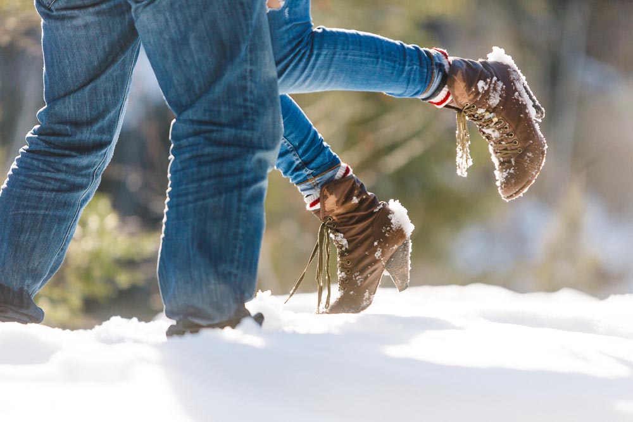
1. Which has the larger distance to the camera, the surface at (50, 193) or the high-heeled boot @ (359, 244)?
the high-heeled boot @ (359, 244)
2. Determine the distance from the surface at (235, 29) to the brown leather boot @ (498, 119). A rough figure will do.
roughly 0.7m
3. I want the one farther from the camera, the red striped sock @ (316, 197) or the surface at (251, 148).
the red striped sock @ (316, 197)
